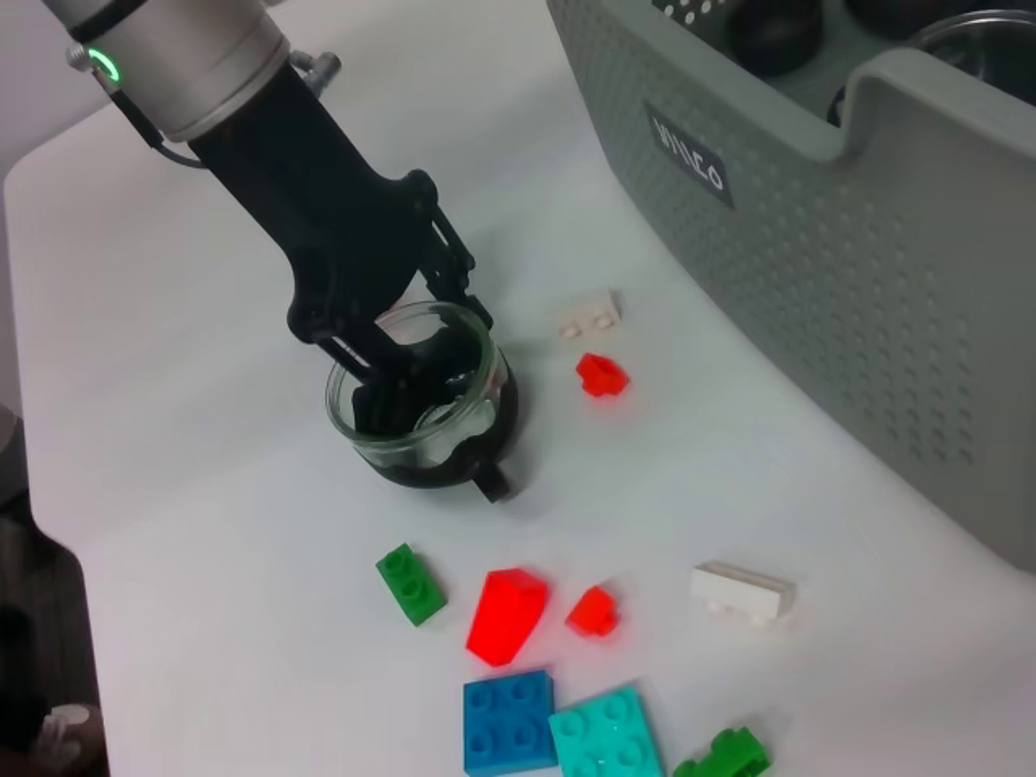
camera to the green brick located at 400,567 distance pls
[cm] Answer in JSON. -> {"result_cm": 39.7}
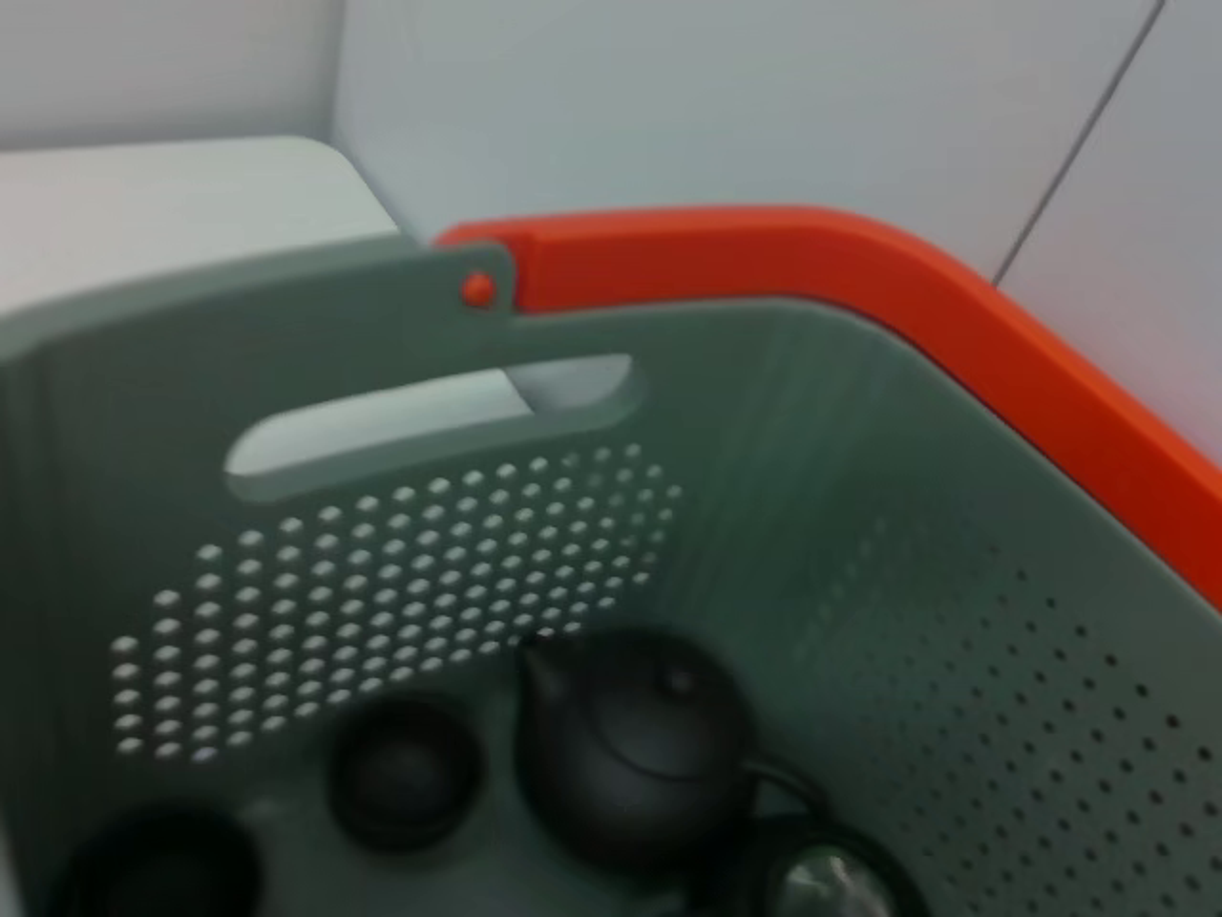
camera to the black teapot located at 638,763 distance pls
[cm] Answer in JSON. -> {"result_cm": 34.0}
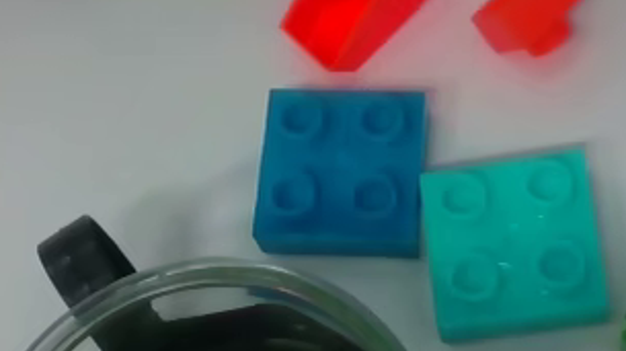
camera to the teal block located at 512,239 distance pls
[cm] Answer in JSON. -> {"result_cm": 23.1}
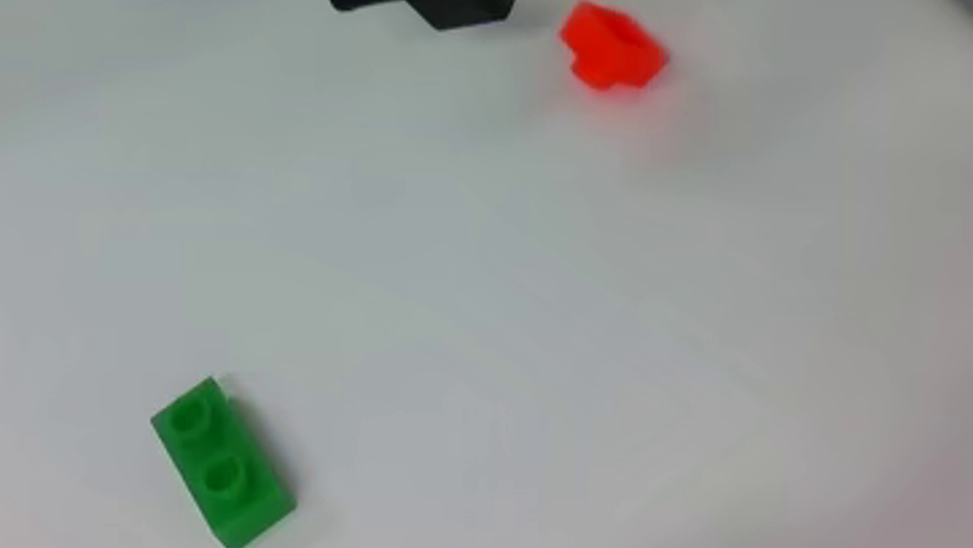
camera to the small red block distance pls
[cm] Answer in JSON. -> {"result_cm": 34.3}
